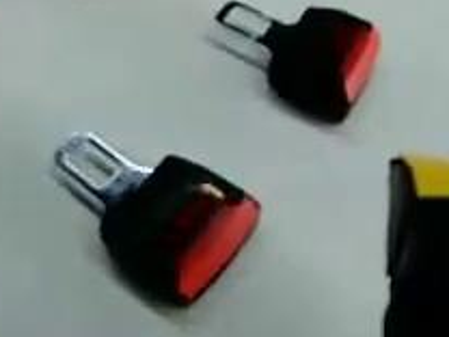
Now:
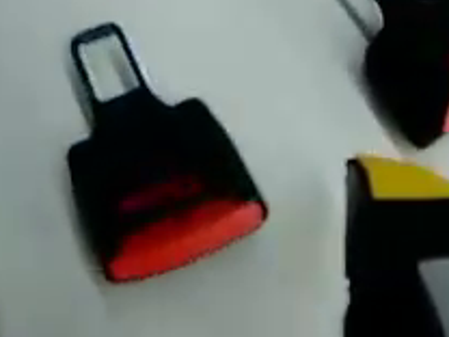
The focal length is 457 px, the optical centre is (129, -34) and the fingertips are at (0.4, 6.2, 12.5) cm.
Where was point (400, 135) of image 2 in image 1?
[321, 122]
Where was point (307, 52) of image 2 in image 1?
[223, 95]
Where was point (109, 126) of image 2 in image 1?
[116, 201]
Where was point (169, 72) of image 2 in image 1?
[136, 149]
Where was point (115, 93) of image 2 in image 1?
[107, 181]
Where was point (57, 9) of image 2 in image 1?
[24, 138]
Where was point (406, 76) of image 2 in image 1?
[303, 81]
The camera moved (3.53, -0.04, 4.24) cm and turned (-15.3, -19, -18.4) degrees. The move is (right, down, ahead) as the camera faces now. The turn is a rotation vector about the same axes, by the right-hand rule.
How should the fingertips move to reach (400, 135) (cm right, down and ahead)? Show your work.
Same point in image 1: (321, 122)
Lens distortion: too large to triangulate
Depth by eye ≈ 13.3 cm
Right of the camera ≈ 9.6 cm
Down from the camera ≈ 6.0 cm
Offset = (right, down, depth) - fingertips = (9.6, 6.0, 13.3) - (0.4, 6.2, 12.5) = (9.2, -0.2, 0.8) cm
Would closing now pinch that exact spot? no
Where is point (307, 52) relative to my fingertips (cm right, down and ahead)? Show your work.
Same point in image 1: (223, 95)
Lens distortion: too large to triangulate
Depth by eye ≈ 15.9 cm
Right of the camera ≈ 6.6 cm
Down from the camera ≈ 3.2 cm
Offset = (right, down, depth) - fingertips = (6.6, 3.2, 15.9) - (0.4, 6.2, 12.5) = (6.2, -3.0, 3.4) cm
Would closing now pinch that exact spot? no
